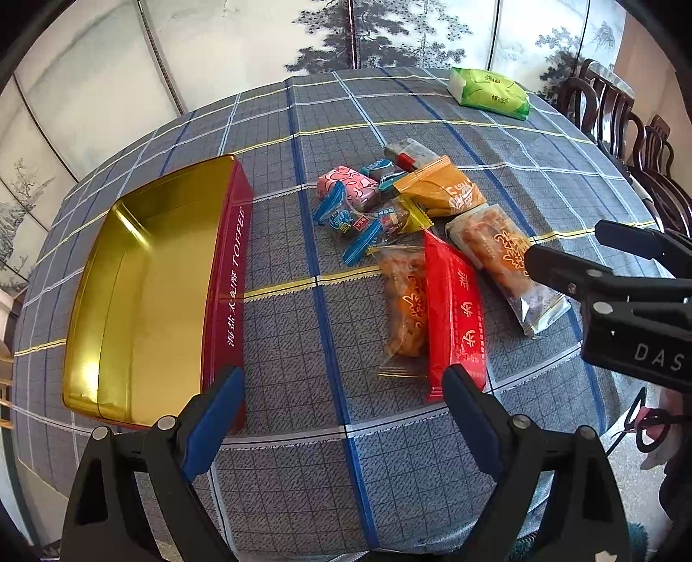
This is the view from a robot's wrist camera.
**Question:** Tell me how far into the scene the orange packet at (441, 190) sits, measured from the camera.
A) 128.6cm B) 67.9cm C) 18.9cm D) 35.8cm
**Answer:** C)

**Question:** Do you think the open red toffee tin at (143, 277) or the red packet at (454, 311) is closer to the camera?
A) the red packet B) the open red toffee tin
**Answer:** A)

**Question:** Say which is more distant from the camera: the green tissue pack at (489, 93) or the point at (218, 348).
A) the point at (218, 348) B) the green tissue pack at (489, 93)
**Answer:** B)

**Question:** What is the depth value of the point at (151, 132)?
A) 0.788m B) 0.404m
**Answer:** B)

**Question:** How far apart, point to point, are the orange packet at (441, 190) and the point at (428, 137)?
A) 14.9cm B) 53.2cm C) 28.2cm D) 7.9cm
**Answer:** A)

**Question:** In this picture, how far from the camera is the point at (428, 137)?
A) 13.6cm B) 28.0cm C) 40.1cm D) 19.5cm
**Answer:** B)

